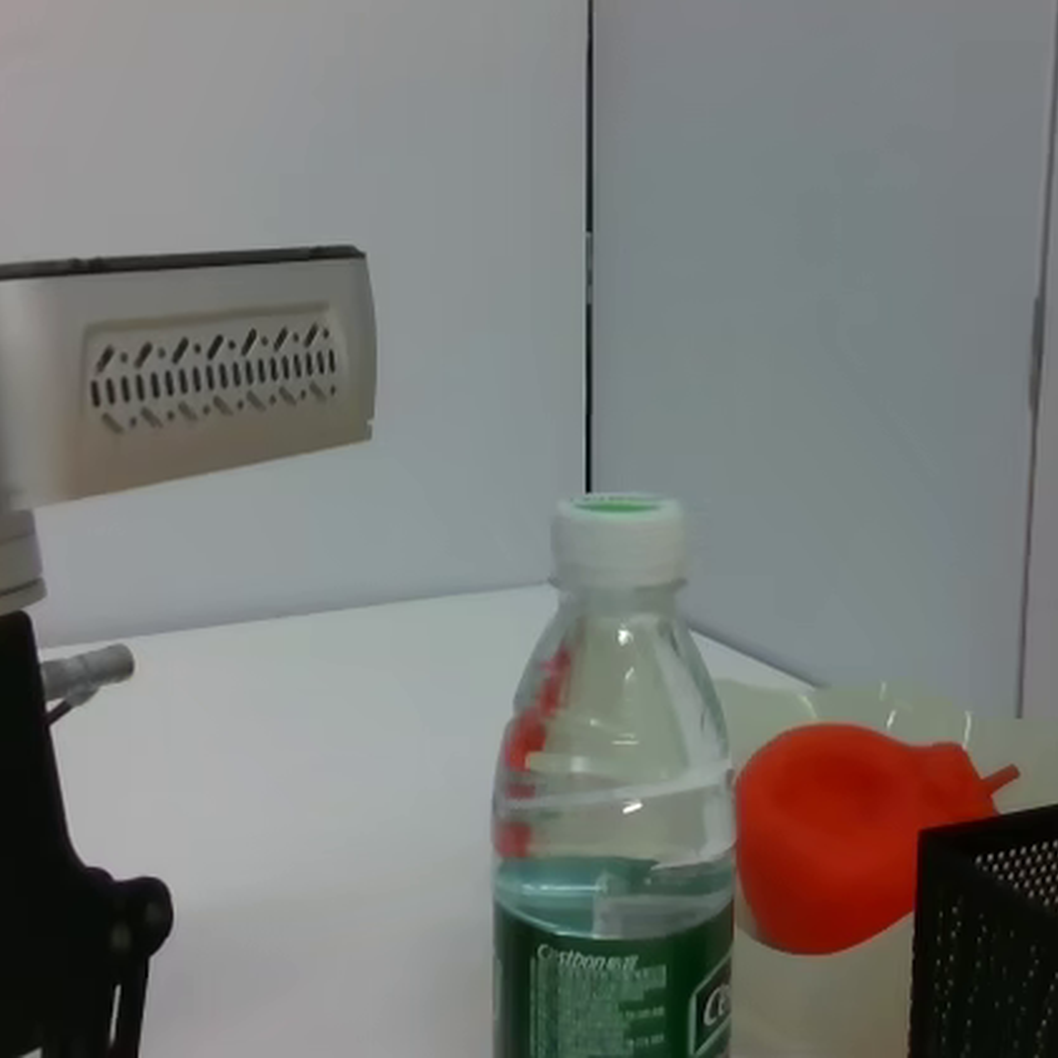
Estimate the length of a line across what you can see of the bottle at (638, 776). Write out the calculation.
Physical span ≈ 5.6 cm
Edges: (496, 776), (730, 776)
Span in pixels = 730 − 496 = 234 px
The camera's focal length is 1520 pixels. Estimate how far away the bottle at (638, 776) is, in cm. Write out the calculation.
Depth = focal length × physical span / span in pixels = 1520 × 5.6 / 234 = 36.4 cm
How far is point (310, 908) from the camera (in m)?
0.54
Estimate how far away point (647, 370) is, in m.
0.93
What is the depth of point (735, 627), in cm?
86.6
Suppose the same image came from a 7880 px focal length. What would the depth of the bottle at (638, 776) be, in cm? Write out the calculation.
Depth = focal length × physical span / span in pixels = 7880 × 5.6 / 234 = 188.6 cm
